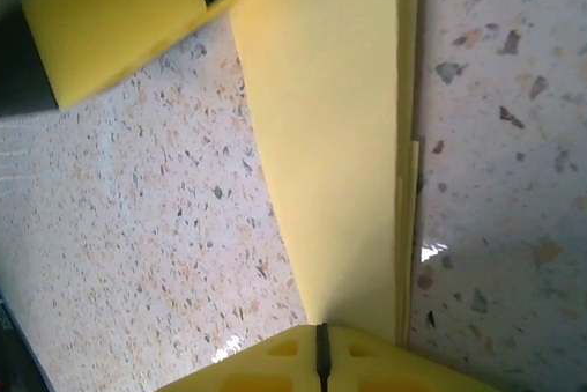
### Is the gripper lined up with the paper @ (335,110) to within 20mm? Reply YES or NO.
NO

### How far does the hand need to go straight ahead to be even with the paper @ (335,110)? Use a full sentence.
Along where the gripper points, the separation between its tips and the paper @ (335,110) is 12mm.

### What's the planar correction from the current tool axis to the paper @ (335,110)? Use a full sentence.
The alignment correction needed for the paper @ (335,110) in gripper coordinates is 2mm to the right and 48mm up.

